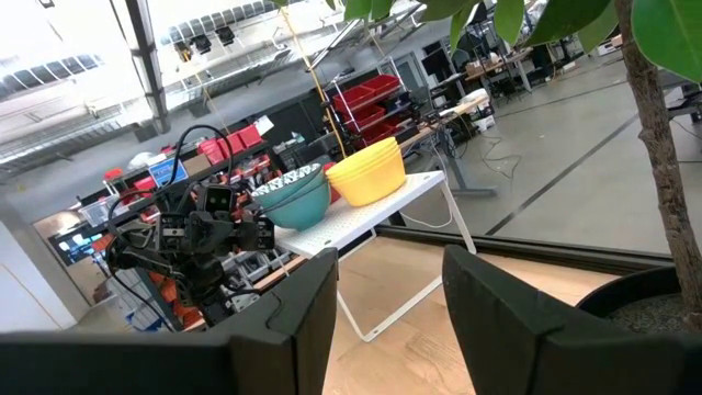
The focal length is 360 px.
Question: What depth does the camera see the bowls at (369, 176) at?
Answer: around 0.49 metres

